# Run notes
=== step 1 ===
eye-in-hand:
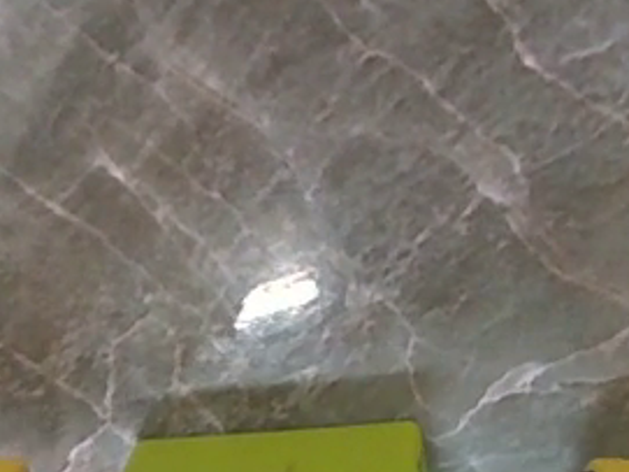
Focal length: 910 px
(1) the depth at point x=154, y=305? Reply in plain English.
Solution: Roughly 3.6 inches.
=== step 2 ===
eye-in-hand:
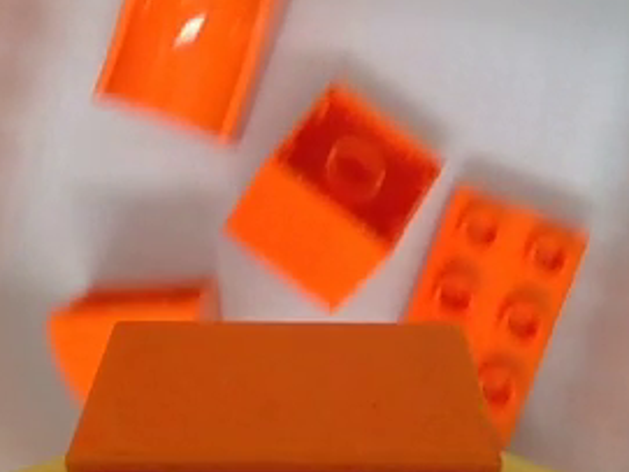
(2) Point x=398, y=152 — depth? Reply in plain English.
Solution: It's 7.8 inches away.
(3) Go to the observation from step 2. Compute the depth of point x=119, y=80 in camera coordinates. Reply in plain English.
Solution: Looks like 7.8 inches.
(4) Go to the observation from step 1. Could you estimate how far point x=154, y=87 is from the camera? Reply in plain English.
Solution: About 3.2 inches.
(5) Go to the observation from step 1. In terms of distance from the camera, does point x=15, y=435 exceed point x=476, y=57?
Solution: yes
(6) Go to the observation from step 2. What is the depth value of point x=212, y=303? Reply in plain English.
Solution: Close to 8.2 inches.
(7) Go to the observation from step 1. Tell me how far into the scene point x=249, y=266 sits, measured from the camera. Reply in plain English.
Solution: Looks like 3.5 inches.
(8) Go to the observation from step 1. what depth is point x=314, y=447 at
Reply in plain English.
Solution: Around 3.7 inches.
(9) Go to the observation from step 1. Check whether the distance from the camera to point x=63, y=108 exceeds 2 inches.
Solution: yes
